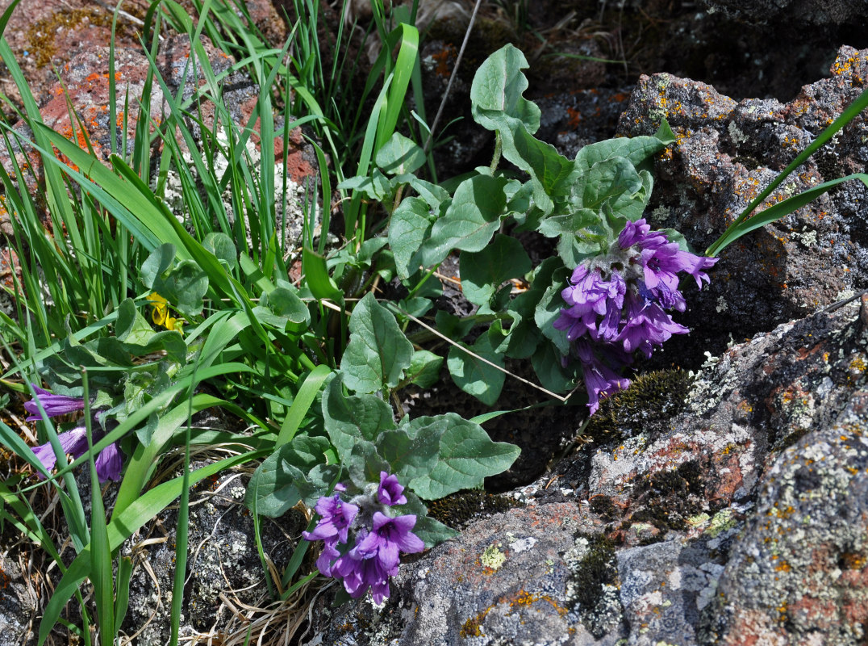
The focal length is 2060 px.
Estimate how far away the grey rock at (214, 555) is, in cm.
92.7
